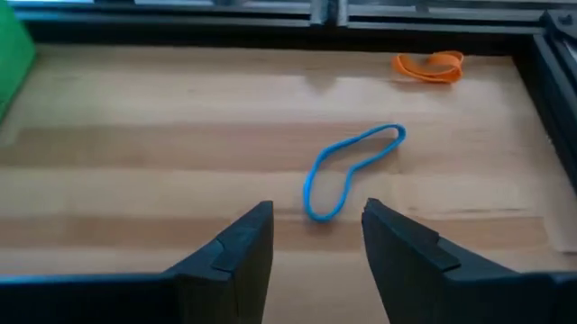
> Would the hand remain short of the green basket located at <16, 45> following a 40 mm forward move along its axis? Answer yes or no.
Yes.
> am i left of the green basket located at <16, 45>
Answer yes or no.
No.
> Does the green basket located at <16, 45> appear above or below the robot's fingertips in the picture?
Above.
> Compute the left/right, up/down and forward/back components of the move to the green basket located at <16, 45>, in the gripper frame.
183 mm left, 60 mm up, 98 mm forward.
